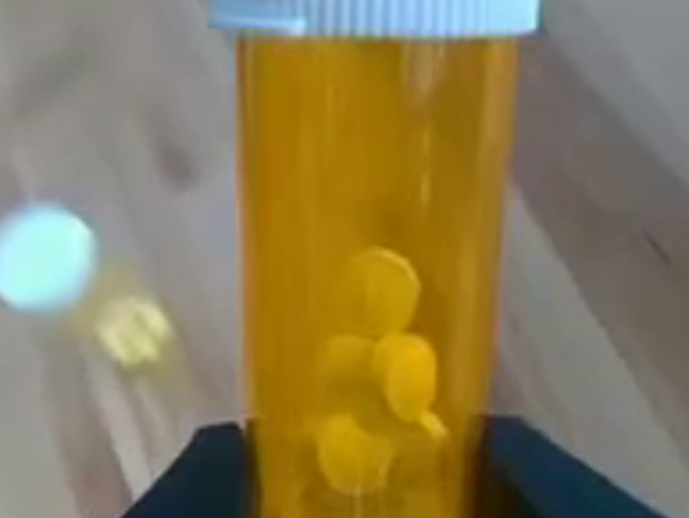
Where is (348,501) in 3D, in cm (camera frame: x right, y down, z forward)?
(0.0, 2.0, 9.5)

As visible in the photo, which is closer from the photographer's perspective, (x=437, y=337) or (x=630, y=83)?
(x=437, y=337)

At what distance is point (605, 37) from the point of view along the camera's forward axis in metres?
0.33

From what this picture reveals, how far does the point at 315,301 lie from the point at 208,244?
24.8 centimetres

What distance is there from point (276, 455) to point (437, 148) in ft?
0.10

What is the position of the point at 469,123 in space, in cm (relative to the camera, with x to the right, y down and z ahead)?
(1.0, -1.1, 9.2)

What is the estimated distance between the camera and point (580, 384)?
29.4 cm

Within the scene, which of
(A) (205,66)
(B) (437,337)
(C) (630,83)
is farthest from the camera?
(A) (205,66)

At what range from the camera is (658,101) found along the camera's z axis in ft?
1.04

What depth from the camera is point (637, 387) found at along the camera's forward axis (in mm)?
289

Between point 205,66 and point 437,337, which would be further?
point 205,66

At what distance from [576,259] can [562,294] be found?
0.01m

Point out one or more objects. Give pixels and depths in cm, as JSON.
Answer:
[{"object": "orange bottle", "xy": [369, 309], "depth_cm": 9.2}]

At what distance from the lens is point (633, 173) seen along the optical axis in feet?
1.02

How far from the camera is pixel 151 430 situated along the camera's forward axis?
32.0 cm

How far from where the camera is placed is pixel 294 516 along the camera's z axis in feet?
0.32

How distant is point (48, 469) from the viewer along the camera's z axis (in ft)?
1.07

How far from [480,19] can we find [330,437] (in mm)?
35
